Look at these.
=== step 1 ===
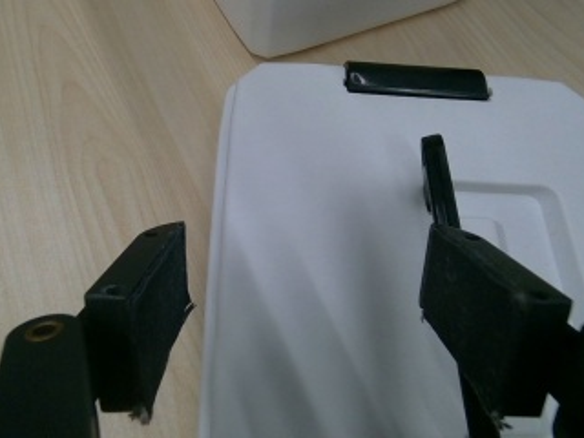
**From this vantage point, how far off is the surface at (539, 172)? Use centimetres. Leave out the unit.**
18.0

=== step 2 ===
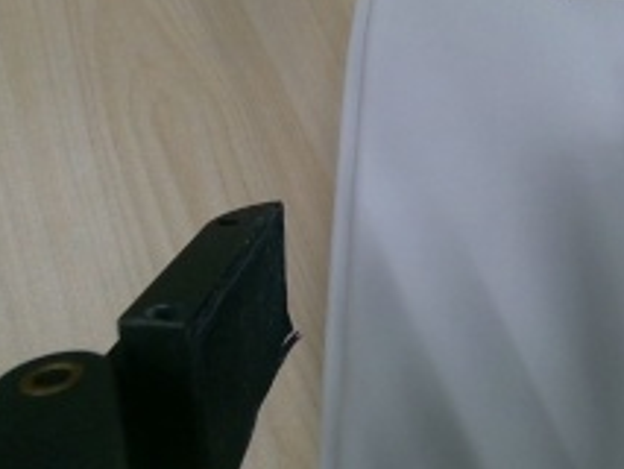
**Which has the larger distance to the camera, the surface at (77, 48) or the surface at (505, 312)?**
surface at (77, 48)

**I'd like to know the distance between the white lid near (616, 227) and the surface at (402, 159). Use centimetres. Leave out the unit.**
5.6

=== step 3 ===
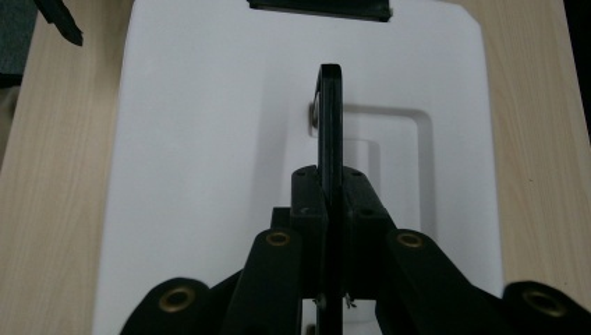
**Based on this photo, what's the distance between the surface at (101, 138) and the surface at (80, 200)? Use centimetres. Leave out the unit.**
5.7

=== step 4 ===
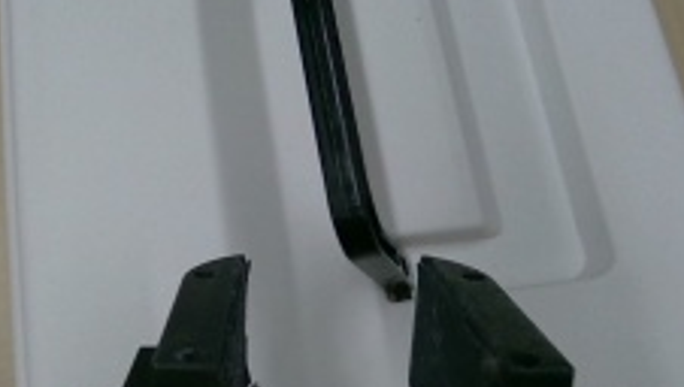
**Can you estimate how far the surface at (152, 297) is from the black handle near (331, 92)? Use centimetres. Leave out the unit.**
6.0

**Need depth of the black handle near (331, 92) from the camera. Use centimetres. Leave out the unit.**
13.2

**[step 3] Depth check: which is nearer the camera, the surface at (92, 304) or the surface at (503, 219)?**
surface at (92, 304)

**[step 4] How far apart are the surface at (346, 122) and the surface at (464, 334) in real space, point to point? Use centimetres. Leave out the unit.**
5.8

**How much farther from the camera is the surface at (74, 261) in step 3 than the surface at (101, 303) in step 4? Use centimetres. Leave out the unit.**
10.9

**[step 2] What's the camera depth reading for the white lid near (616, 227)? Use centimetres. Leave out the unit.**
14.8

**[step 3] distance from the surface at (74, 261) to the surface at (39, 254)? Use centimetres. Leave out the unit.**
2.8

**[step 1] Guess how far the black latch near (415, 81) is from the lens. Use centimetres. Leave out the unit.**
18.8

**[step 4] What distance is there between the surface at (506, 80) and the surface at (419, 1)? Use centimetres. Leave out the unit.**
3.2

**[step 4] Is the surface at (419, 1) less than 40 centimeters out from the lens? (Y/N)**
Y

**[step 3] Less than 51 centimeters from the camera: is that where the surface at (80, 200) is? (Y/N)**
Y

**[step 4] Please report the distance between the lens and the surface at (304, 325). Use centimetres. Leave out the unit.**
14.8

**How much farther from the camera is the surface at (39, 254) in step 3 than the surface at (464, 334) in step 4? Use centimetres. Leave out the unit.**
16.5

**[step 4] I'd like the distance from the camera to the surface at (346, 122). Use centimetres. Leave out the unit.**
13.0

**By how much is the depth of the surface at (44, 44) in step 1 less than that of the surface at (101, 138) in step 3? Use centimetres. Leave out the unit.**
6.5

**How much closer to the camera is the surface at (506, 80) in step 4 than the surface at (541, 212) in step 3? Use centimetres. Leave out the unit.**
13.4

